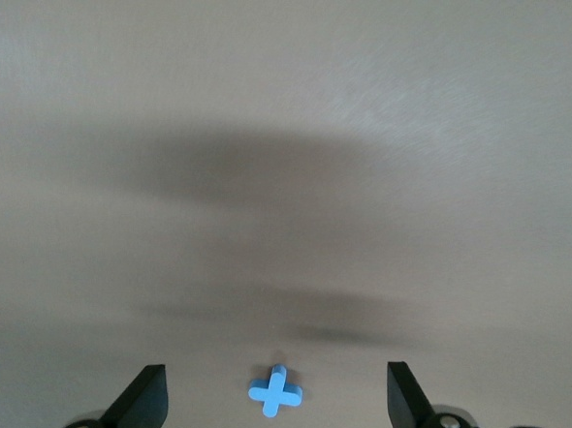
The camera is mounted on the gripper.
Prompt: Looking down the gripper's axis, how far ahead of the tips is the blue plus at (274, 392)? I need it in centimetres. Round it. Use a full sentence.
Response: The gripper's remaining advance to be level with the blue plus at (274, 392) is 4 centimetres.

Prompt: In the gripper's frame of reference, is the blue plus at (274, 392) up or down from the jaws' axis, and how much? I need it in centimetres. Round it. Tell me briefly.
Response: You'd move 3 centimetres down.

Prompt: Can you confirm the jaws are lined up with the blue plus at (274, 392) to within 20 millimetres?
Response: No

